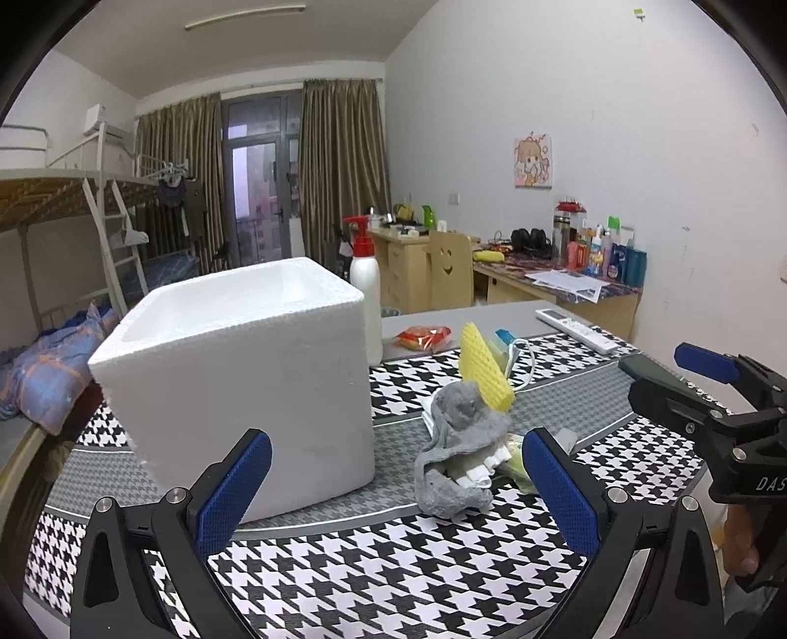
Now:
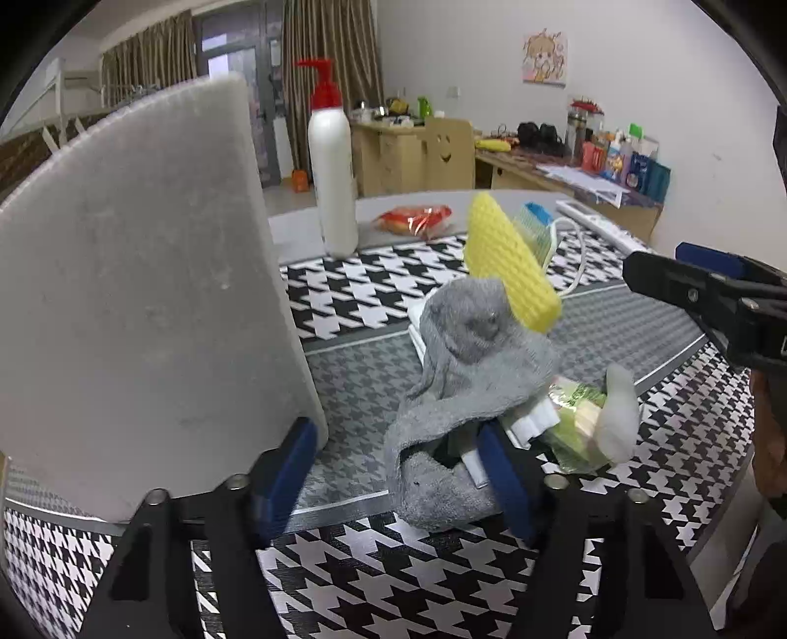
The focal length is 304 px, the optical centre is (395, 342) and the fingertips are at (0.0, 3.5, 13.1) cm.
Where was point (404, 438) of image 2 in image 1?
[425, 459]
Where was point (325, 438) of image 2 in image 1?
[373, 476]
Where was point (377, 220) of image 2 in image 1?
[395, 338]
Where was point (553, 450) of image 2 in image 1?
[514, 480]
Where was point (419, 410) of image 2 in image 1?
[431, 451]
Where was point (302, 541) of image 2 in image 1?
[358, 533]
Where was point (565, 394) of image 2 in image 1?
[516, 443]
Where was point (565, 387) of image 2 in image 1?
[516, 439]
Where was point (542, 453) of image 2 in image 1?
[508, 483]
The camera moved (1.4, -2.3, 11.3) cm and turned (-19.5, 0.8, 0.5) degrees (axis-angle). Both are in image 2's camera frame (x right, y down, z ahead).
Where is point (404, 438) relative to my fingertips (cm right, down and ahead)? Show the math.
In image 1: (425, 459)
Lens distortion: too large to triangulate
Depth by eye ≈ 10.4 cm
Right of the camera = (x − centre x) × depth / focal length = (404 − 395) × 10.4 / 304 = 0.3 cm
Down from the camera = (y − centre y) × depth / focal length = (438 − 342) × 10.4 / 304 = 3.3 cm
From the fingertips = (right, down, depth) − fingertips = (0.3, 3.3, 10.4) − (0.0, 3.5, 13.1) = (0.3, -0.2, -2.7) cm
Between the fingers? maybe
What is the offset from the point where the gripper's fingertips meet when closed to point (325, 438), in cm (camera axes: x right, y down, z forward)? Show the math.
In image 1: (373, 476)
Lens distortion: too large to triangulate
Depth by eye ≈ 14.6 cm
Right of the camera ≈ -3.6 cm
Down from the camera ≈ 4.9 cm
From the fingertips = (right, down, depth) − fingertips = (-3.6, 4.9, 14.6) − (0.0, 3.5, 13.1) = (-3.6, 1.4, 1.5) cm
Between the fingers? maybe
